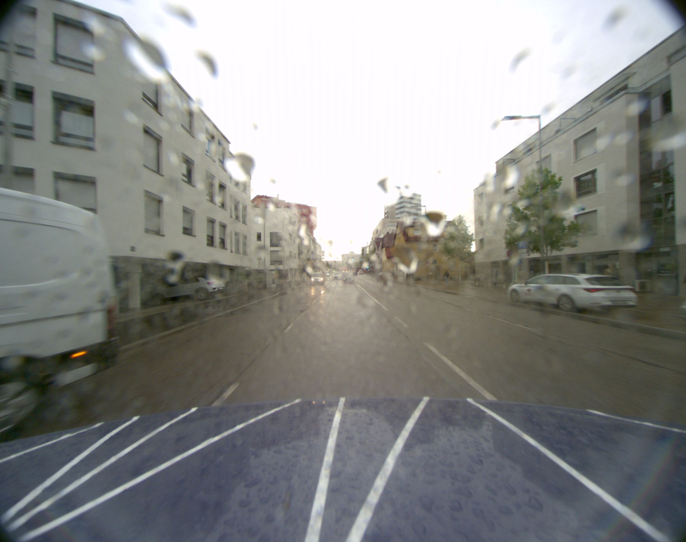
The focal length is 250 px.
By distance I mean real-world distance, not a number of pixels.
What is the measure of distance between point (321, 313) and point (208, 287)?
28.3 feet

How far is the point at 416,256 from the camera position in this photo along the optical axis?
42.3 m

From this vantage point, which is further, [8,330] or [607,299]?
[607,299]

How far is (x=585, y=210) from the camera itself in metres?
15.8

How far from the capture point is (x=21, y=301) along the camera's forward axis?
245cm

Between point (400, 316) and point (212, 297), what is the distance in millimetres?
12661

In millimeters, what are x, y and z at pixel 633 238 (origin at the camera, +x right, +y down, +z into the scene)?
(18902, -2068, 16120)

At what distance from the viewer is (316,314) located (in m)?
9.86

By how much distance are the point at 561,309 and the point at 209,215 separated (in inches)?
720

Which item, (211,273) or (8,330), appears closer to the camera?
(8,330)

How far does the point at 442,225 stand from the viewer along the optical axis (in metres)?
42.8

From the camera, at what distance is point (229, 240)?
59.3ft

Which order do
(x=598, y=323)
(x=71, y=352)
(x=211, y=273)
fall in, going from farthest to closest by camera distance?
(x=211, y=273), (x=598, y=323), (x=71, y=352)

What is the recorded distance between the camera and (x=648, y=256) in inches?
642

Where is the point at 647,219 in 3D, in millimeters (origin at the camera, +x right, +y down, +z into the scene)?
(19829, -3359, 16115)

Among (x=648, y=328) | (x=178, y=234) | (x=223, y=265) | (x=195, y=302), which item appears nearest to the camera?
(x=648, y=328)

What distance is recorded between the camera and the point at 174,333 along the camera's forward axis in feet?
23.3

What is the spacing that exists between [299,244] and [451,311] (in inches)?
1661

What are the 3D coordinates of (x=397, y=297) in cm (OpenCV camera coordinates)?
(341, 164, 1546)

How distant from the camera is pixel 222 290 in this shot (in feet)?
51.5

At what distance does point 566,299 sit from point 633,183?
14.3m

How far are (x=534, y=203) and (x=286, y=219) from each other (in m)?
30.4
